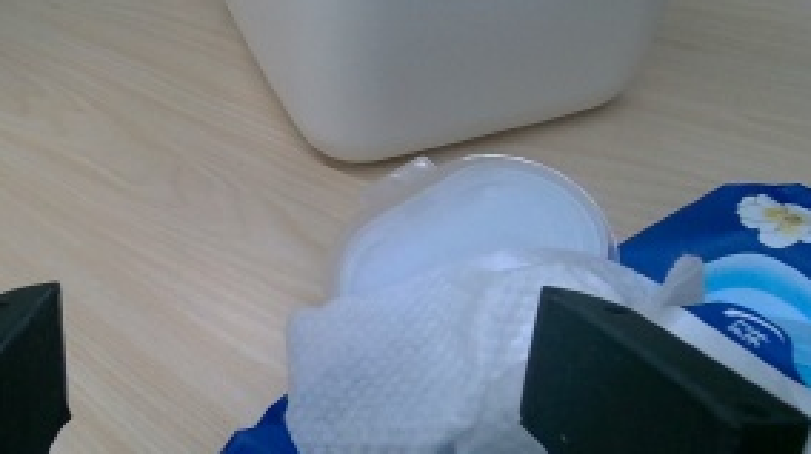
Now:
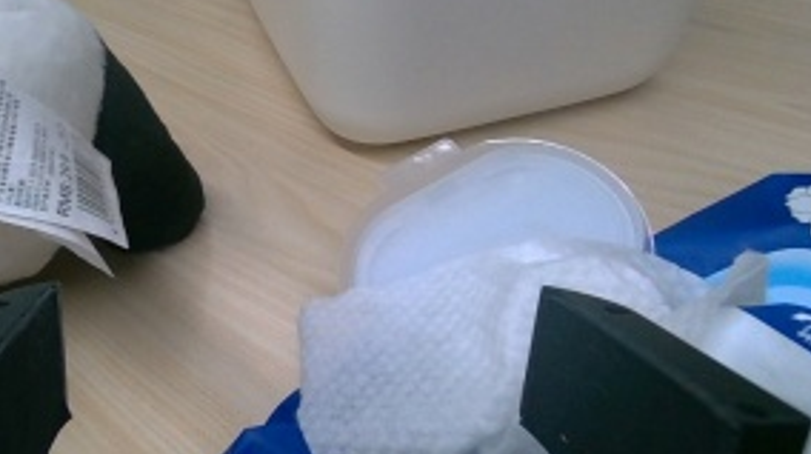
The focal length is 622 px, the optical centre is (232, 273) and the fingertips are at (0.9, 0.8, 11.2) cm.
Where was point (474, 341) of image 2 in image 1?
[449, 344]
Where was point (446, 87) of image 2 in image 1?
[423, 107]
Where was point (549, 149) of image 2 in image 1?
[519, 164]
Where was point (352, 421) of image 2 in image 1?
[336, 421]
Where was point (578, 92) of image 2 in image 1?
[548, 110]
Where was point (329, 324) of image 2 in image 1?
[315, 332]
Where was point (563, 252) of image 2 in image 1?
[532, 260]
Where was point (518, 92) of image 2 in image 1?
[491, 111]
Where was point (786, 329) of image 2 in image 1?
[718, 324]
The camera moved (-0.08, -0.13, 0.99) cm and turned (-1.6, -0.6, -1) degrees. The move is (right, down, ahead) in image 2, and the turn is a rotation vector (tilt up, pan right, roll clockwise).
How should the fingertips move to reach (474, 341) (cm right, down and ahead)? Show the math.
Same point in image 1: (449, 344)
Lens distortion: small
Without the rotation = (449, 344) rotated by (1.6, 0.6, 1) degrees = (455, 331)
Shift in x = 455 − 474 = -19 px
Pixels from centre = 455 − 232 = 223 px
Depth = (focal length × move right − pixels from centre × move ahead) ÷ shift = (622 × (-0.08) − 223 × 0.99) ÷ (-19) = (-49.76 − 220.77) ÷ (-19) = -270.53 ÷ (-19) = 14.2 cm
Right of the camera = (x − centre x) × depth ÷ focal length = (474 − 232) × 14.2 ÷ 622 = 5.5 cm
Down from the camera = (y − centre y) × depth ÷ focal length = (341 − 273) × 14.2 ÷ 622 = 1.6 cm
Offset = (right, down, depth) − fingertips = (5.5, 1.6, 14.2) − (0.9, 0.8, 11.2) = (4.6, 0.8, 3.0) cm
Is that point where the fingertips would close? no
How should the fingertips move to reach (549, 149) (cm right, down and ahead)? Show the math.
Same point in image 1: (519, 164)
Lens distortion: small
Without the rotation = (519, 164) rotated by (1.6, 0.6, 1) degrees = (530, 151)
Shift in x = 530 − 549 = -19 px
Pixels from centre = 530 − 232 = 298 px
Depth = (focal length × move right − pixels from centre × move ahead) ÷ shift = (622 × (-0.08) − 298 × 0.99) ÷ (-19) = (-49.76 − 295.02) ÷ (-19) = -344.78 ÷ (-19) = 18.1 cm
Right of the camera = (x − centre x) × depth ÷ focal length = (549 − 232) × 18.1 ÷ 622 = 9.2 cm
Down from the camera = (y − centre y) × depth ÷ focal length = (149 − 273) × 18.1 ÷ 622 = -3.6 cm
Offset = (right, down, depth) − fingertips = (9.2, -3.6, 18.1) − (0.9, 0.8, 11.2) = (8.3, -4.4, 6.9) cm
Is that point where the fingertips would close? no
